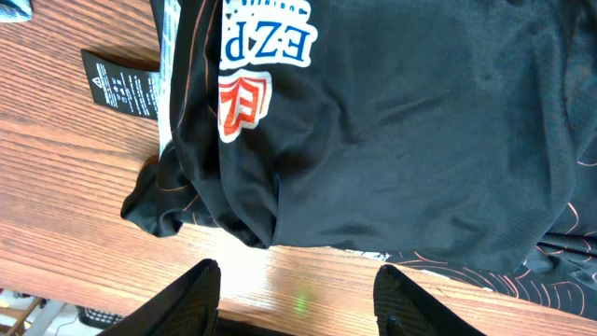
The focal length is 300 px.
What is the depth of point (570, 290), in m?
0.223
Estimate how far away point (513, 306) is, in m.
0.264
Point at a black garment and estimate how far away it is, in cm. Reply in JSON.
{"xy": [415, 146], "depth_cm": 14.8}
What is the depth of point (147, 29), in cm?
13.9
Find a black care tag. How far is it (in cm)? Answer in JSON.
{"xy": [125, 90], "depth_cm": 15.3}
